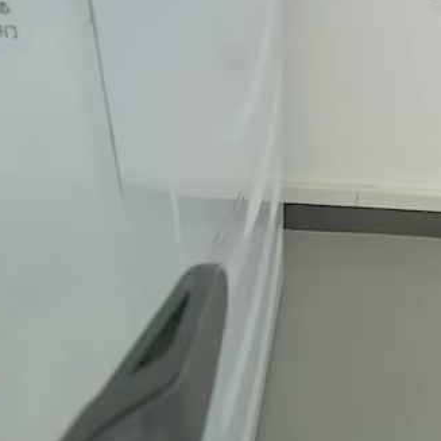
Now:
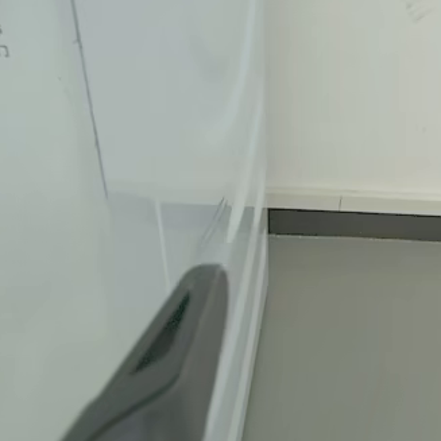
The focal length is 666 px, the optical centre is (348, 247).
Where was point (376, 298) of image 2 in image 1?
[393, 296]
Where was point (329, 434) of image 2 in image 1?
[344, 435]
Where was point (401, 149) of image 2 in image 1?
[420, 144]
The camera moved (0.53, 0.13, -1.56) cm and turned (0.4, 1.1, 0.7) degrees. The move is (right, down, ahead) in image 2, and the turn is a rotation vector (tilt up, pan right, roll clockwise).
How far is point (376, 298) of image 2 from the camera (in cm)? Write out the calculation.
Same point in image 1: (393, 296)
Lens distortion: small
With the camera's turn undone = (393, 296) rotated by (-0.4, -1.1, -0.7) degrees = (381, 300)
Disparity in x = 381 - 376 = 5 px, too small to triangulate
Depth ≈ 86.9 cm
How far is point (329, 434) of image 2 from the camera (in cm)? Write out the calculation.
Same point in image 1: (344, 435)
Lens distortion: small
With the camera's turn undone = (344, 435) rotated by (-0.4, -1.1, -0.7) degrees = (334, 440)
Disparity in y = 440 - 434 = 6 px, too small to triangulate
Depth ≈ 68.8 cm
